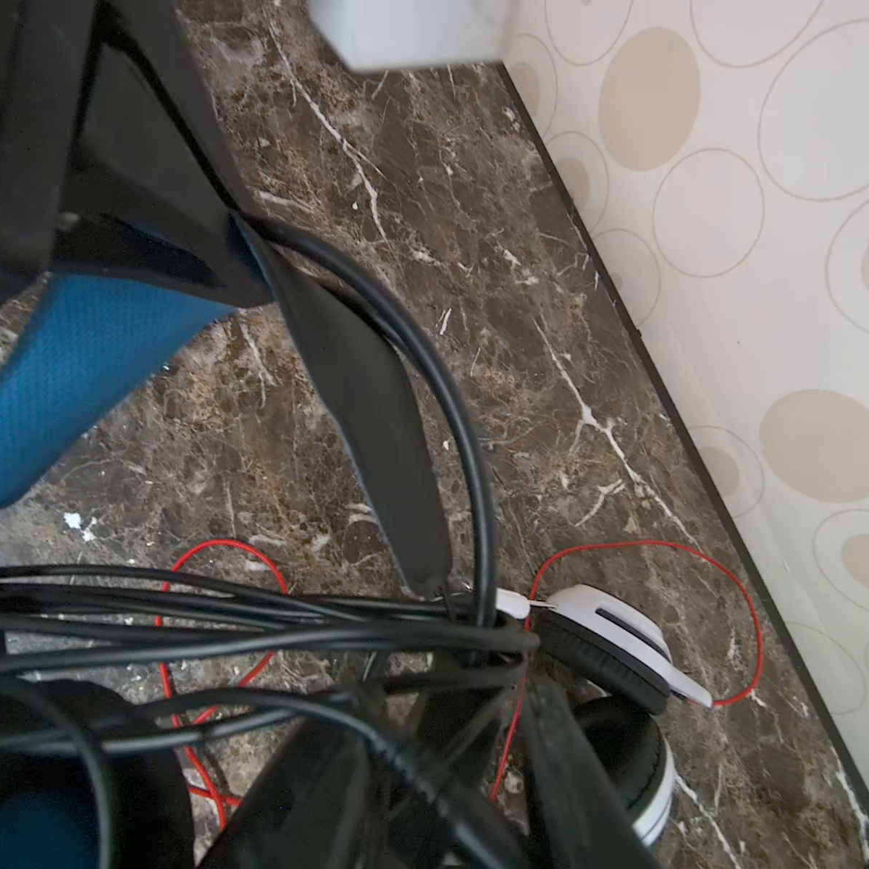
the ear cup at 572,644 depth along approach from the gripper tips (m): 0.168
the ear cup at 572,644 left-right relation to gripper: right
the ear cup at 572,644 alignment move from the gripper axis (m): 0.079 right; 0.179 down
